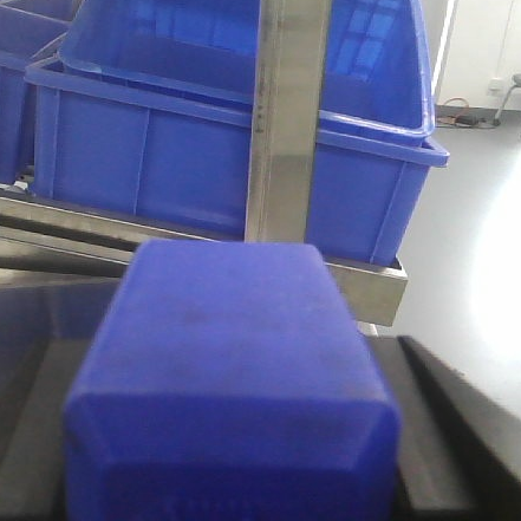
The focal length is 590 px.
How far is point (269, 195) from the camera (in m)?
0.60
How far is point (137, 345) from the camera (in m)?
0.08
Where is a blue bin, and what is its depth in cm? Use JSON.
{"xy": [176, 156], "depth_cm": 66.8}
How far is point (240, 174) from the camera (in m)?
0.67
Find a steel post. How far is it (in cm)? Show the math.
Location: (292, 83)
Endpoints: (256, 95), (319, 99)
Size in pixels = sqrt((319 - 256)^2 + (99 - 95)^2) = 63 px
Real size ≈ 6.0 cm
Depth = focal length * real size / size in pixels = 590 * 6.0 / 63 = 56.2 cm
